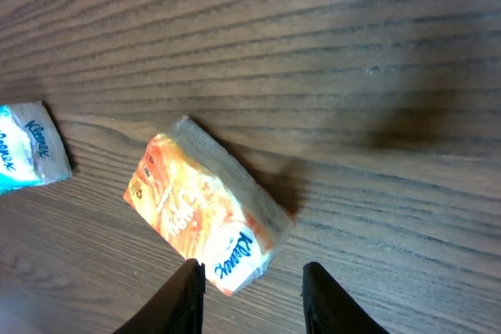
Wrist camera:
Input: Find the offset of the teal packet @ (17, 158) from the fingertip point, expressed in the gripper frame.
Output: 0.148 m to the left / 0.000 m up / 0.092 m forward.
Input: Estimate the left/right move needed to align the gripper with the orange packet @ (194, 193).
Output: 0.028 m to the left.
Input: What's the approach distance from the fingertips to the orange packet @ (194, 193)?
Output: 0.039 m.
